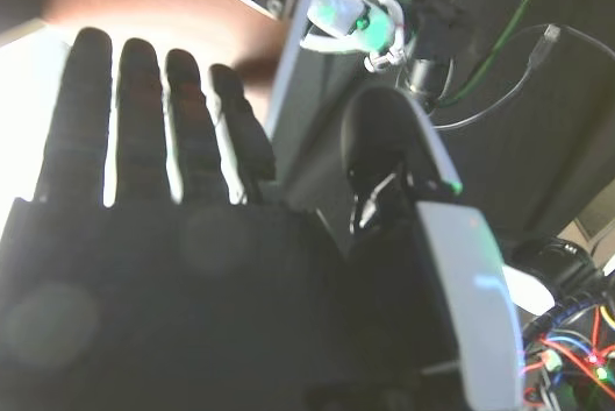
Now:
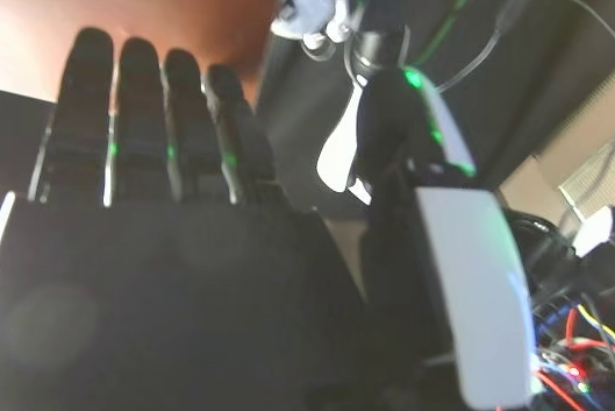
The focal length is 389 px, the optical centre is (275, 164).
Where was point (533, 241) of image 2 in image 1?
[563, 262]
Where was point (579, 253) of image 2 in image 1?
[606, 274]
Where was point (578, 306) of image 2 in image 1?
[600, 310]
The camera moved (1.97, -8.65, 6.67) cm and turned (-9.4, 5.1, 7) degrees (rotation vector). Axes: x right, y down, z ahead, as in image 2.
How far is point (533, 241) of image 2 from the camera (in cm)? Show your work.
Same point in image 1: (563, 262)
Lens distortion: too large to triangulate
Depth by eye ≈ 43.5 cm
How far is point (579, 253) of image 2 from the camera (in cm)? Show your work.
Same point in image 1: (606, 274)
Lens distortion: too large to triangulate
Depth by eye ≈ 39.5 cm
